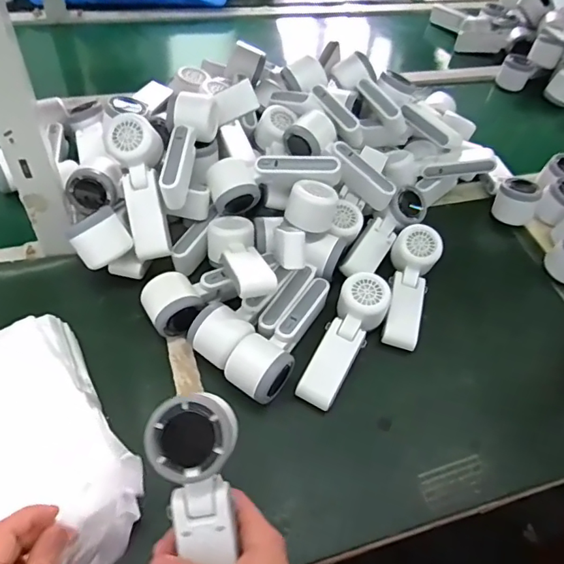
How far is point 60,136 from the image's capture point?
0.728m

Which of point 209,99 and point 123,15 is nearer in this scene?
point 209,99

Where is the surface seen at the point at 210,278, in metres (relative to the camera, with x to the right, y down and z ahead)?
(-0.082, -0.004, 0.564)

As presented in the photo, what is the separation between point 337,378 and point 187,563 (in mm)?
248

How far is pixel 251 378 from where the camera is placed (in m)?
0.491

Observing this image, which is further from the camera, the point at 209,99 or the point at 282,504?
the point at 209,99

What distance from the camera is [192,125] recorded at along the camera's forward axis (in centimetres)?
60.9

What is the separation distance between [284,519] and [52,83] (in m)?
1.056

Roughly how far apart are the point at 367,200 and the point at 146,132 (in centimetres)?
29.4

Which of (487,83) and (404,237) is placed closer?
(404,237)

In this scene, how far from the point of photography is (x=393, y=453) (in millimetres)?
510

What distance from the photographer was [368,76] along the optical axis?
0.744 m

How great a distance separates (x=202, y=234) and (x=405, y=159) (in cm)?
32.0

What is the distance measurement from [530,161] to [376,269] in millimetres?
661

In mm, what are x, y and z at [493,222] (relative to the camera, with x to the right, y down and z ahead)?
(322, -90, 753)

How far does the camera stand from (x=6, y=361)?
1.580 ft

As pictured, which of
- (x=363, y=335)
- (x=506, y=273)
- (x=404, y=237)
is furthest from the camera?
(x=506, y=273)

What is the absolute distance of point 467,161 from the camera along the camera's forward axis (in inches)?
27.79

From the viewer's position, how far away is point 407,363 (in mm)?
583

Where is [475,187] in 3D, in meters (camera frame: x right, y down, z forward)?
(0.306, -0.150, 0.781)

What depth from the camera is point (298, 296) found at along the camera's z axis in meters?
0.566

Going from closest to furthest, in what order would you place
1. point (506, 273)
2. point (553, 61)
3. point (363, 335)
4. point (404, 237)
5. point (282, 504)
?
point (282, 504) → point (363, 335) → point (404, 237) → point (506, 273) → point (553, 61)

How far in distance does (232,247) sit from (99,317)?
18.0 cm
